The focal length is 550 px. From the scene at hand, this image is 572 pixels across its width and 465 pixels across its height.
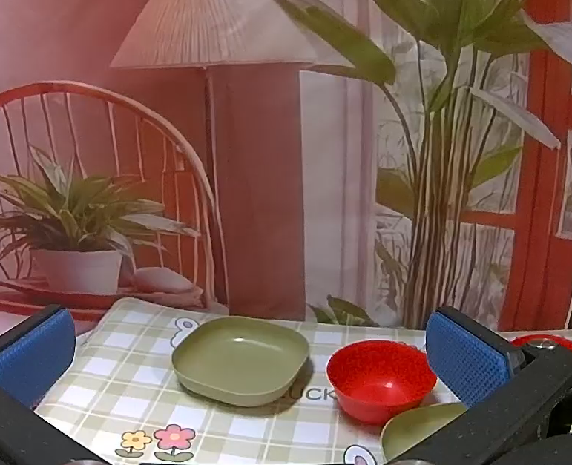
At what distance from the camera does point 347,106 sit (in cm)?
64.4

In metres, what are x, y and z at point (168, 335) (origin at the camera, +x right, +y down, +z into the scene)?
(-0.154, 0.139, 0.719)

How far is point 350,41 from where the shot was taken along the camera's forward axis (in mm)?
607

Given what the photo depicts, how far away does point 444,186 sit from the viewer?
2.242ft

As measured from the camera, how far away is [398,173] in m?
0.682

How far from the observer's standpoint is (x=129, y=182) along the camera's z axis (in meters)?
0.709

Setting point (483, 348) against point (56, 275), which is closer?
point (483, 348)

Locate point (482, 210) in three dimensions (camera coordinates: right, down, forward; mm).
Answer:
(257, -25, 692)

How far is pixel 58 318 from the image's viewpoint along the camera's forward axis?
0.129 meters

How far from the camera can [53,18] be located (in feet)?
1.963

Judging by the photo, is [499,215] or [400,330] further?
[400,330]

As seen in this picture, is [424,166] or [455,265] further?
[455,265]

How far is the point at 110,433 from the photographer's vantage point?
21.18 inches

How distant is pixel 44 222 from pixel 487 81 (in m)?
0.626

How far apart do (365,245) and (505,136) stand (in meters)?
0.234

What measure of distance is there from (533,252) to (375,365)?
27.8cm

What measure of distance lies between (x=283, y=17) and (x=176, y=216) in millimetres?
301
